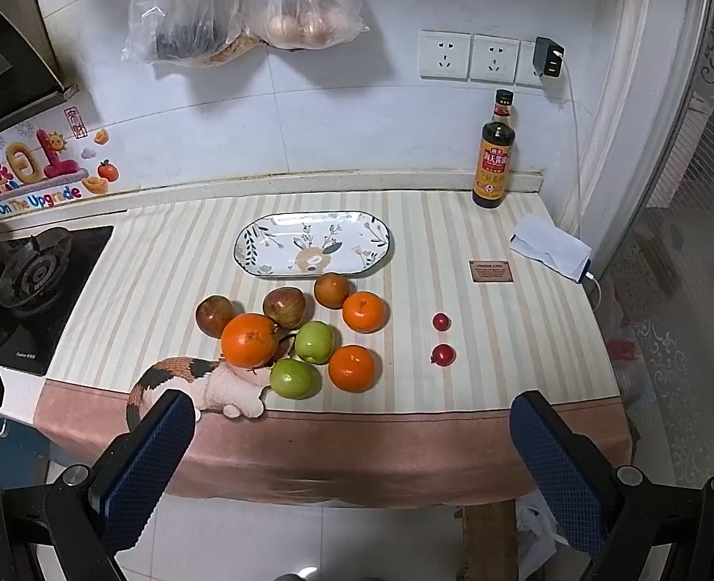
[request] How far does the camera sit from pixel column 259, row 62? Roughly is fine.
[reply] ~23 in
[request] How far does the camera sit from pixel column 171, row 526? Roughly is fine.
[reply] ~40 in
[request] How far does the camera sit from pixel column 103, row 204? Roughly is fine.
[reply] ~32 in
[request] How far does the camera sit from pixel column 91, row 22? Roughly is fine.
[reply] ~18 in
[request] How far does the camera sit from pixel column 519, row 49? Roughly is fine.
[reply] ~21 in
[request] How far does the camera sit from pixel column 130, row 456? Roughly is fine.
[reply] ~3 in
